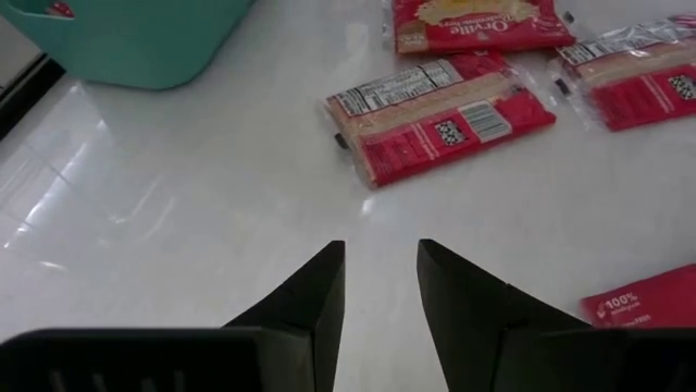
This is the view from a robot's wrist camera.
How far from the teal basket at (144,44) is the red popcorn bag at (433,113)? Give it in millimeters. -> 242
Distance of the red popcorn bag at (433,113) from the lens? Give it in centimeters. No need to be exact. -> 28
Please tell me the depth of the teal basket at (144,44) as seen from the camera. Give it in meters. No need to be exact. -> 0.28
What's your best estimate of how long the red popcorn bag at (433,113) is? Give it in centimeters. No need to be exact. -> 16
